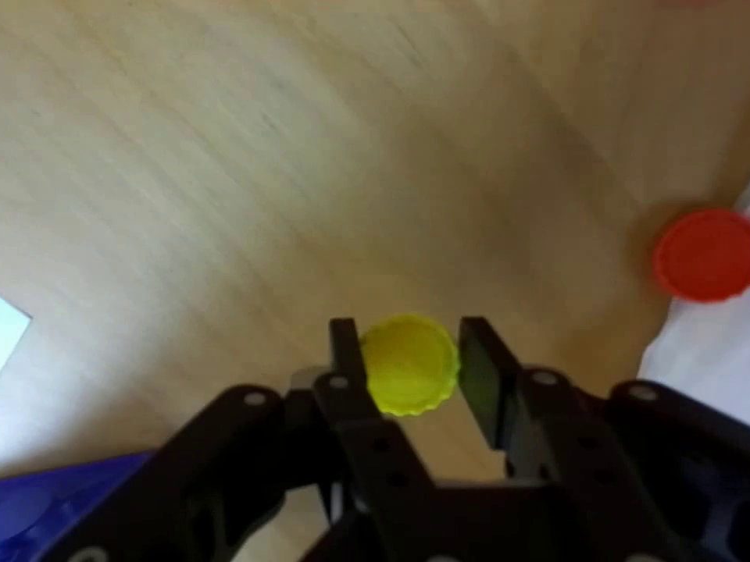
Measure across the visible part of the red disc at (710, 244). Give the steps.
True span ~ 3.1 cm
Opposite edges: (710, 208), (710, 303)
Span in the image = 303 - 208 = 95 px
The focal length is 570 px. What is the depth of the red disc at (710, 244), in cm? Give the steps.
Distance from the camera = focal length * true span / span in the image = 570 * 3.1 / 95 = 18.6 cm
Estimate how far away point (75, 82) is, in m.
0.188
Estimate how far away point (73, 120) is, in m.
0.193
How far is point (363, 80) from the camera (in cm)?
18.1
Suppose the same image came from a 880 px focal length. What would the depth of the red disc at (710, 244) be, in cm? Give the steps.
Distance from the camera = focal length * true span / span in the image = 880 * 3.1 / 95 = 28.7 cm
